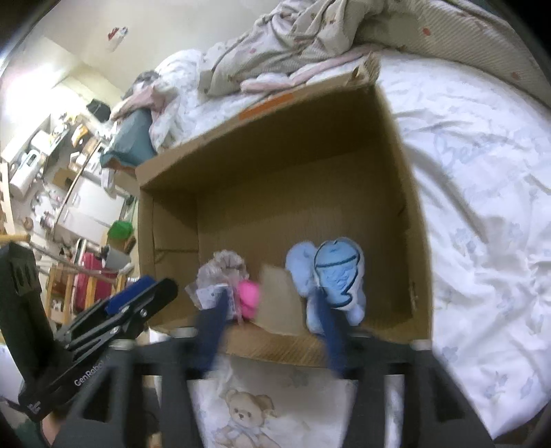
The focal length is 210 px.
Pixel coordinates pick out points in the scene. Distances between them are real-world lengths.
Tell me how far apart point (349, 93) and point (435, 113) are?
0.723 ft

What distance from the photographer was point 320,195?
22.5 centimetres

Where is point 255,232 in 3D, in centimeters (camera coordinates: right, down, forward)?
(-2.3, -0.8, 26.4)

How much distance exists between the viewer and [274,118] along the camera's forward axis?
0.486ft

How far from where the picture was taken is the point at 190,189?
0.271m

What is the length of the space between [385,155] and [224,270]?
0.682ft

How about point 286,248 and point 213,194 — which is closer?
point 286,248

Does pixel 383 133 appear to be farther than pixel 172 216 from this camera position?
No

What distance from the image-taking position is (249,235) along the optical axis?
0.267 m

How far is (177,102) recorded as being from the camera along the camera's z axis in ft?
1.725

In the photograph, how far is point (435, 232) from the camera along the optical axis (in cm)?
18.1

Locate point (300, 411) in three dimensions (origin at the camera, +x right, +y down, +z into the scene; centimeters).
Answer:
(2.9, 19.1, 17.5)

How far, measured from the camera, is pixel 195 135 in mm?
558

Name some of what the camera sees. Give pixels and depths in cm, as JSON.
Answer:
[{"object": "bagged pink-and-white soft toy", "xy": [238, 289], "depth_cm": 21.6}, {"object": "light blue plush", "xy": [330, 279], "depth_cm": 16.0}]

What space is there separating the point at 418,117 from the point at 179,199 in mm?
378

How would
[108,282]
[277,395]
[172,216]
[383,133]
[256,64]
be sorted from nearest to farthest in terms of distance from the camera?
[383,133]
[277,395]
[172,216]
[256,64]
[108,282]

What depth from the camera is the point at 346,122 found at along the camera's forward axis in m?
0.154

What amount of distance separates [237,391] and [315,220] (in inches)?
9.29
